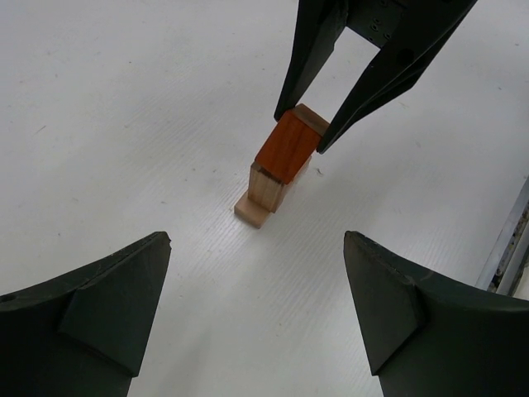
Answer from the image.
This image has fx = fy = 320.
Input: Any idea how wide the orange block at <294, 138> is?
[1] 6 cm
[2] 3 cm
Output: [2]
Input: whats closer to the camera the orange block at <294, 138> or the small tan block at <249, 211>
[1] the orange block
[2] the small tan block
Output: [1]
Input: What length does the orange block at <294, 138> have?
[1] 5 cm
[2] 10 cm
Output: [1]
